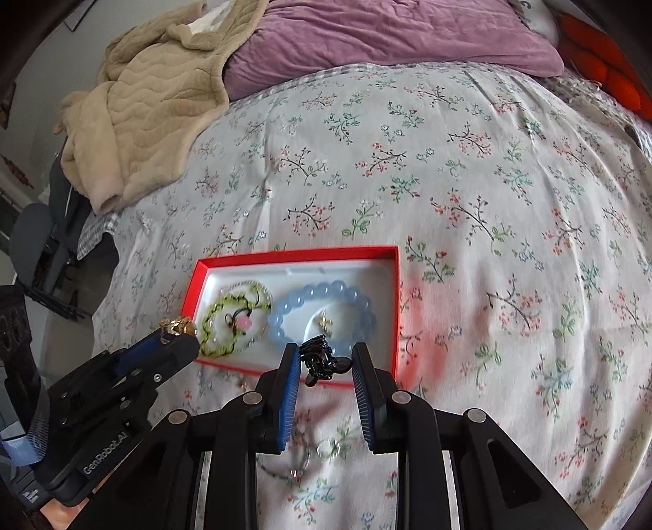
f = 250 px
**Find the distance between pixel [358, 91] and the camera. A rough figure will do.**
28 centimeters.

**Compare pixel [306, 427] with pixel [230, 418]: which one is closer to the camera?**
Pixel [230, 418].

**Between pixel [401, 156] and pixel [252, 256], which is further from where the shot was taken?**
Pixel [401, 156].

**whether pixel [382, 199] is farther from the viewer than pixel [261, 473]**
Yes.

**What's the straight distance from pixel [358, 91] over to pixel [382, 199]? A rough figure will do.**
20 centimeters.

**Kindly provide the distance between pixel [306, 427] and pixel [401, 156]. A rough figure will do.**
29 centimeters.

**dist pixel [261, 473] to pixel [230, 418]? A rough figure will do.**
17 centimeters.

